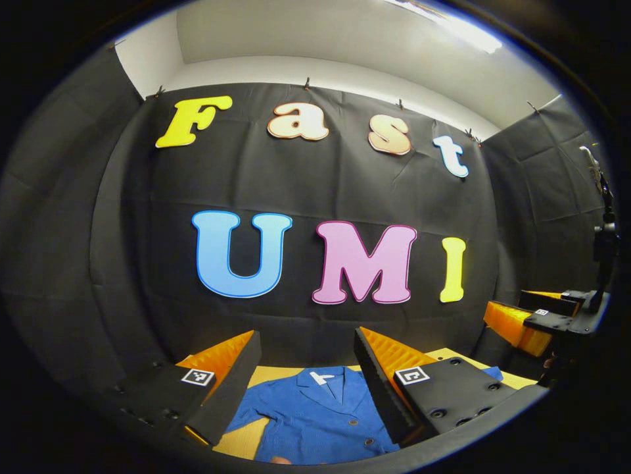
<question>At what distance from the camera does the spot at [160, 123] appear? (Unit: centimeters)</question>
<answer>Approximately 63.8 cm.</answer>
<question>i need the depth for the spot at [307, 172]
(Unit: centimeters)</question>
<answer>Approximately 70.5 cm.</answer>
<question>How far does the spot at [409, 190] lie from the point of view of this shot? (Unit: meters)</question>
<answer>Approximately 0.756 m.</answer>
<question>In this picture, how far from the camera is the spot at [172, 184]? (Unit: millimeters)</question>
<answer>Approximately 623 mm.</answer>
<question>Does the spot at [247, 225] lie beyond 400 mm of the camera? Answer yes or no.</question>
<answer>Yes.</answer>
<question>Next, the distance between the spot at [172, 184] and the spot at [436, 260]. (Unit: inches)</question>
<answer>Approximately 41.6 in.</answer>
